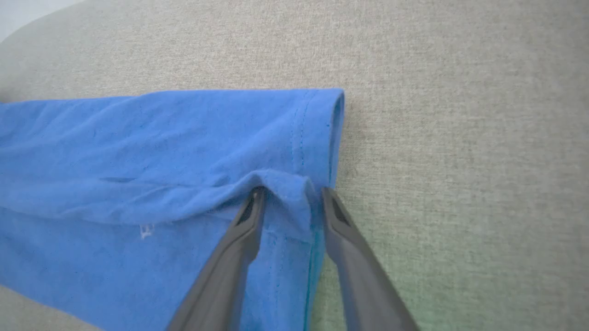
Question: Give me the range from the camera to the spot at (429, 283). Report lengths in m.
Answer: roughly 0.094 meters

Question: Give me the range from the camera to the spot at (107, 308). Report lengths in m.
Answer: roughly 0.124 meters

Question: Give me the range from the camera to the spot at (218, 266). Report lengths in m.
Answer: roughly 0.070 meters

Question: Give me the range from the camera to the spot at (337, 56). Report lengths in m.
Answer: roughly 0.144 meters

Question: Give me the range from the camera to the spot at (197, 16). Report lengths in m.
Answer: roughly 0.204 meters

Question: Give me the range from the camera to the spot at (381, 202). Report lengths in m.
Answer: roughly 0.108 meters

